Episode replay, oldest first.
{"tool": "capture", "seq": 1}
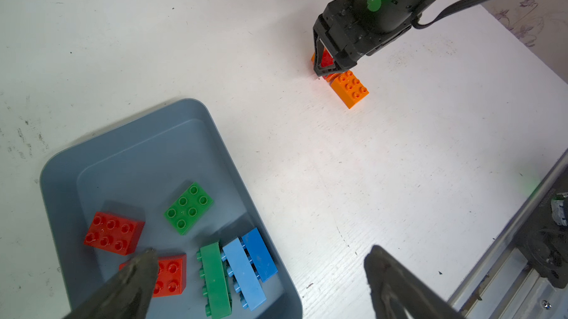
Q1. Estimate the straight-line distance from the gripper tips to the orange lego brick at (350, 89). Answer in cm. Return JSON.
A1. {"result_cm": 28.7}

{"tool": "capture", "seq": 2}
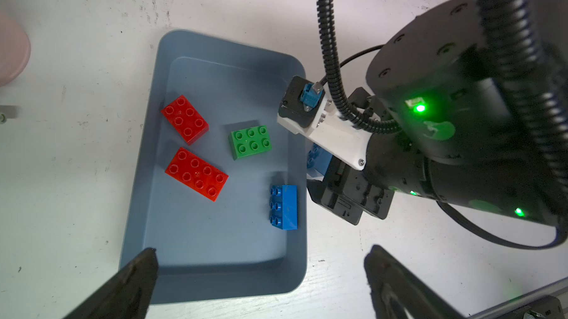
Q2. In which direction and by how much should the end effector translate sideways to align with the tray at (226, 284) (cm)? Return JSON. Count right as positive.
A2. {"right_cm": -3.9}

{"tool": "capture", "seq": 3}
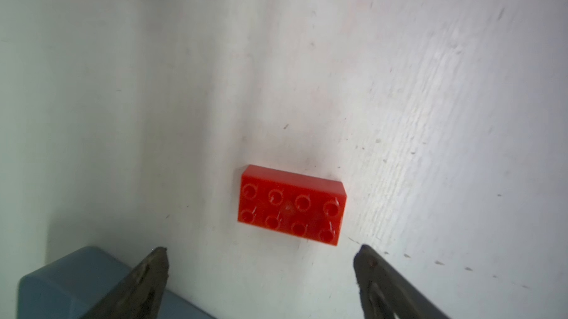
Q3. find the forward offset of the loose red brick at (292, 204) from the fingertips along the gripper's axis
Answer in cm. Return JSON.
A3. {"result_cm": 3.4}

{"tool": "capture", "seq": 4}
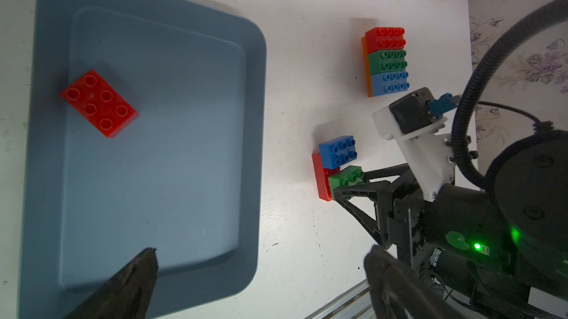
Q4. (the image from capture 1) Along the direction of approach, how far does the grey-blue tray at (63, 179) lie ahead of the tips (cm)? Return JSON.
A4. {"result_cm": 13.3}

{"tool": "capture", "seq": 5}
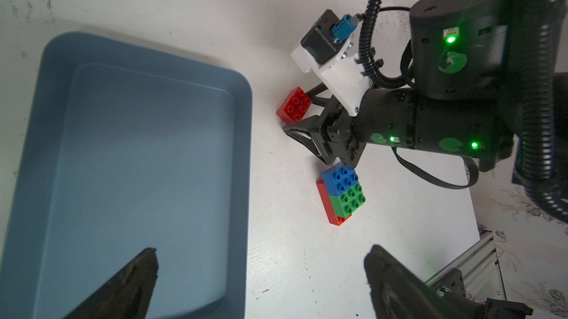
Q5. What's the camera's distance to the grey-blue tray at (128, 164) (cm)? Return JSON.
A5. {"result_cm": 22.0}

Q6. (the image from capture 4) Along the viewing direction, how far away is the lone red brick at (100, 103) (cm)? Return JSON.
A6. {"result_cm": 18.2}

